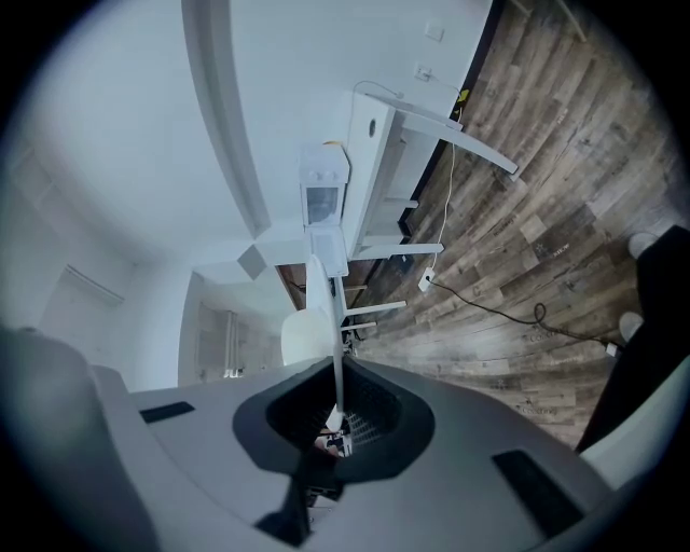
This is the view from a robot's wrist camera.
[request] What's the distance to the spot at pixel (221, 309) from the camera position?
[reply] ~2.688 m.
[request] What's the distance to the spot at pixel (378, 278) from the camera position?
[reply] ~2.411 m.
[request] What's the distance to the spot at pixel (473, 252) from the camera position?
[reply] ~0.863 m.
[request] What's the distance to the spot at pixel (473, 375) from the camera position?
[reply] ~0.838 m.
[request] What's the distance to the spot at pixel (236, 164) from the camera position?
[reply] ~0.806 m.
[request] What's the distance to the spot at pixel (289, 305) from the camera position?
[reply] ~2.916 m.
